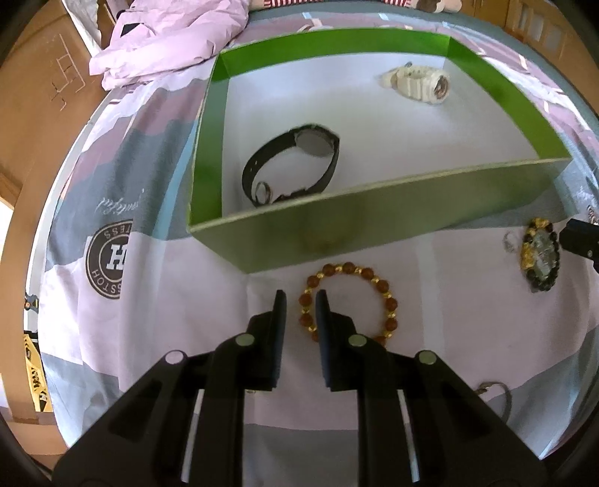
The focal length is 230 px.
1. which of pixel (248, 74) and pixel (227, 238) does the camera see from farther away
pixel (248, 74)
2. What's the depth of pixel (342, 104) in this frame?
about 0.20 meters
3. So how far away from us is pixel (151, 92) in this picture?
about 0.30 meters
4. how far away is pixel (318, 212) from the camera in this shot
about 0.09 meters
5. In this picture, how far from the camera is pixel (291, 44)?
about 0.17 meters
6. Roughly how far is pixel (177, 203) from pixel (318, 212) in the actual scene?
about 0.15 meters
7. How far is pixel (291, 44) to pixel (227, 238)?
about 0.20 meters
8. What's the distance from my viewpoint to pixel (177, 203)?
about 0.18 meters
